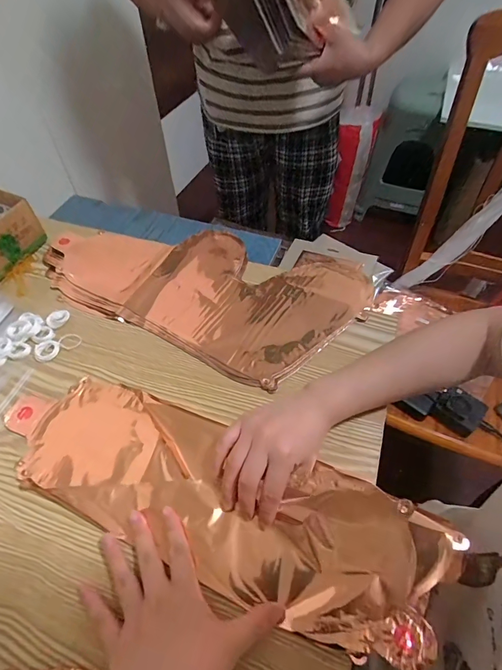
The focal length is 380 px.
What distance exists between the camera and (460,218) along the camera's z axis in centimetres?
178.3

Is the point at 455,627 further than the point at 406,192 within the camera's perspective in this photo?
No

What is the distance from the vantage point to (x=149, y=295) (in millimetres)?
505

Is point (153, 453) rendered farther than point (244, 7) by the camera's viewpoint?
No

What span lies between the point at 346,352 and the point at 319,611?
26.0 cm

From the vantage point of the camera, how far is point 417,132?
1.56 meters

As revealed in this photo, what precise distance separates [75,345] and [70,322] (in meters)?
0.04

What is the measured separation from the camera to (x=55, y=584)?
319 mm

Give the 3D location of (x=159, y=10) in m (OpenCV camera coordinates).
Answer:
(-0.200, -0.710, 0.822)

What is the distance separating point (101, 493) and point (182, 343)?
185 mm

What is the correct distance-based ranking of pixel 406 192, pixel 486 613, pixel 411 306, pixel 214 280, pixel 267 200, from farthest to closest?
pixel 406 192 → pixel 267 200 → pixel 411 306 → pixel 214 280 → pixel 486 613

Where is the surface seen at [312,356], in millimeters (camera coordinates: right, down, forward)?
(73, 26, 446)

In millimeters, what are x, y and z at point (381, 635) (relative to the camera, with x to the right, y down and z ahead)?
(99, 228, 286)

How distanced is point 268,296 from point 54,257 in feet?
1.07

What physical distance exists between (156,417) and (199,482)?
3.24 inches

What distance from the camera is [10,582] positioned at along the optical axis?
1.050ft

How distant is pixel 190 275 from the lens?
0.53 metres

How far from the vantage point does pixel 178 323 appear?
1.571ft

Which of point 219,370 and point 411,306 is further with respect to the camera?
point 411,306

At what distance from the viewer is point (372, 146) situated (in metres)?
1.57

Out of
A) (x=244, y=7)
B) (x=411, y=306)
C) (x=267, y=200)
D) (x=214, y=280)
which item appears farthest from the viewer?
(x=267, y=200)

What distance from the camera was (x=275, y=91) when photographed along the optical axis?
0.80 m

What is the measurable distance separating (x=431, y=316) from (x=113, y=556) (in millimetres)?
844
